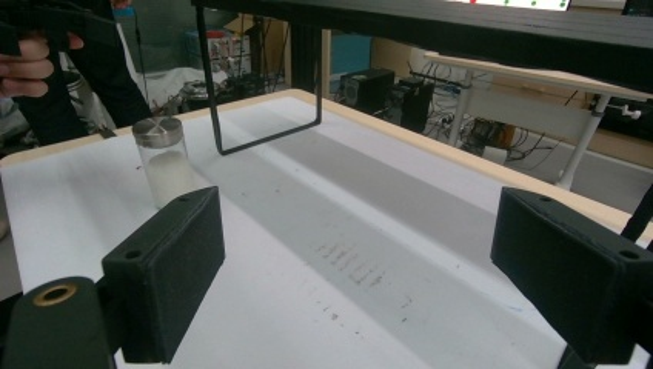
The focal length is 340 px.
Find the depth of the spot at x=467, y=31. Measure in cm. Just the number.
17.2

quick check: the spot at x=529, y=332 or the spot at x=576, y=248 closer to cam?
spot at x=576, y=248

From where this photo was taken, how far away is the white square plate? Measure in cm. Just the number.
White square plate not visible

